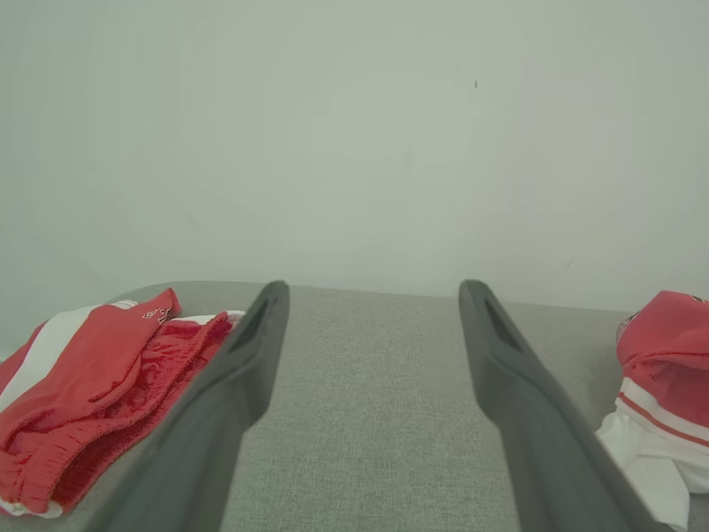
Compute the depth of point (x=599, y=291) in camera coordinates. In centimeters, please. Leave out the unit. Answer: 64.8
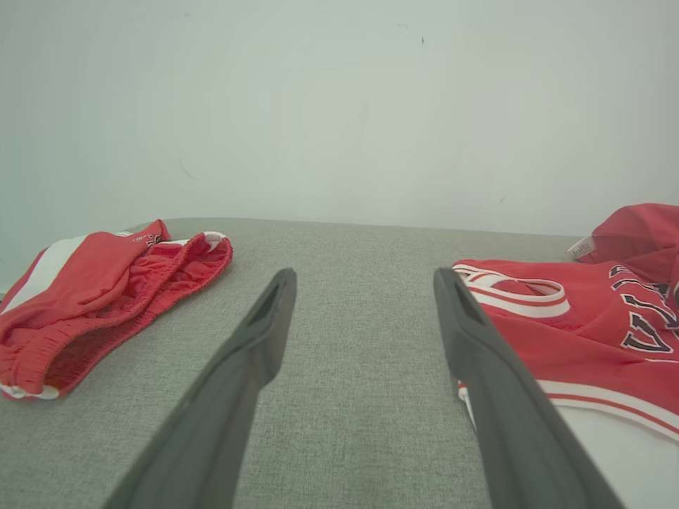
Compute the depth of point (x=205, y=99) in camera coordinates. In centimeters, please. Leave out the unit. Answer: 58.3
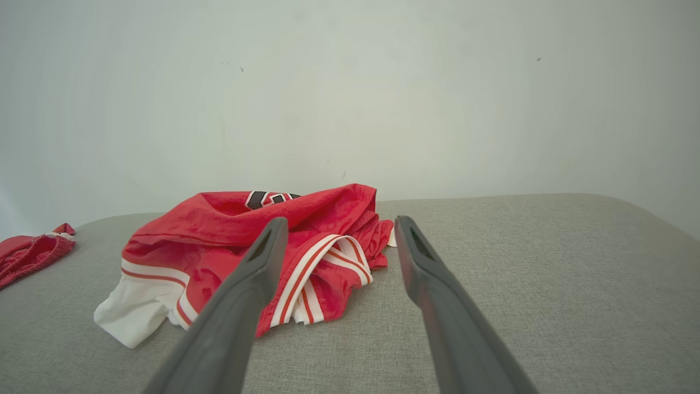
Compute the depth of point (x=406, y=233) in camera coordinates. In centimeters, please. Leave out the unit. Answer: 9.8
